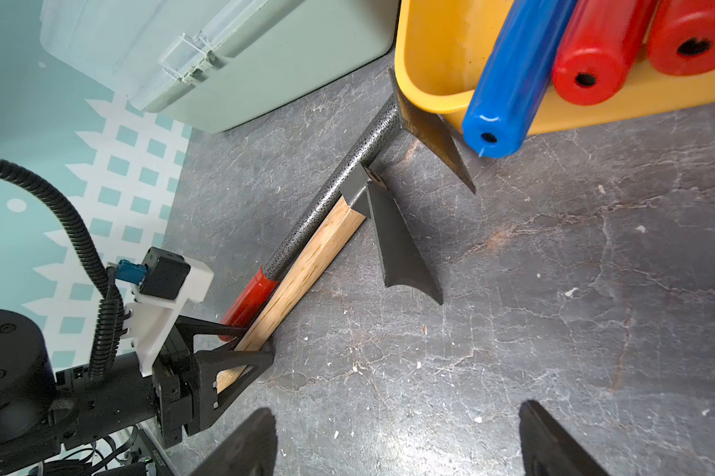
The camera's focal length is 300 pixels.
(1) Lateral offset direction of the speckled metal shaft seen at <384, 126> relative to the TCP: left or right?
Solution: left
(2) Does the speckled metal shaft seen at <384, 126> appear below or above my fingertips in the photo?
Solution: above
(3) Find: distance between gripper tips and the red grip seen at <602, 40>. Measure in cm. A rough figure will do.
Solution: about 14 cm
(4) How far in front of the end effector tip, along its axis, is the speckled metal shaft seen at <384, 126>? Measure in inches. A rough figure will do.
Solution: about 9 in
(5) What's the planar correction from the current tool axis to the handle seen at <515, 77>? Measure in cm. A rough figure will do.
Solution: 5 cm to the right, 9 cm up
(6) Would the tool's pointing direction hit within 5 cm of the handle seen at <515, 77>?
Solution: no
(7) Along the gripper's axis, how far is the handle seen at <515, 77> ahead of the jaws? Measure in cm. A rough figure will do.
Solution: about 7 cm
